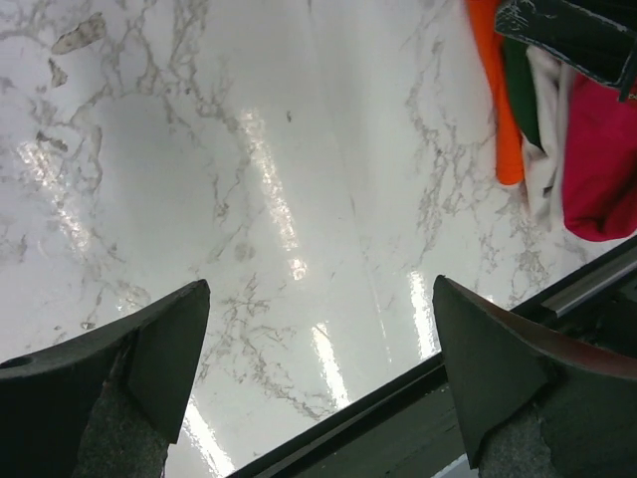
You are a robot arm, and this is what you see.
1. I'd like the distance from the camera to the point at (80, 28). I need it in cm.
17.4 centimeters
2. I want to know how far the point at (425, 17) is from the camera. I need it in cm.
24.3 centimeters
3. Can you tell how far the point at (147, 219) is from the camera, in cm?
21.2 centimeters
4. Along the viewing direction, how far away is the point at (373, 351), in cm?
31.9 centimeters
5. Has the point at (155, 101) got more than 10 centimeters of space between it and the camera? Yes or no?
yes
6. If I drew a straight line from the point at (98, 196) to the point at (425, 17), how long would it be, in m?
0.219 meters
